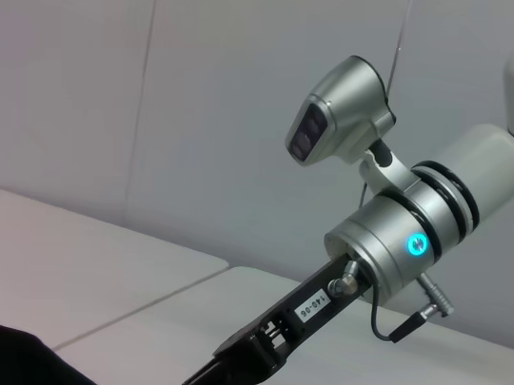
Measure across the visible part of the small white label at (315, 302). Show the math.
Real size ≈ 2.5 cm
Edge pixels: (298, 317), (325, 295)
Size in the image = sqrt((325 - 298)^2 + (317 - 295)^2) = 35 px
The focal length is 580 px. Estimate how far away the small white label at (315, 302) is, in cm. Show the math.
Distance = focal length * real size / size in the image = 580 * 2.5 / 35 = 41.4 cm
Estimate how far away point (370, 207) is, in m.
0.43
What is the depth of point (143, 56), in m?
0.93
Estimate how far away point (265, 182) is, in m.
0.90
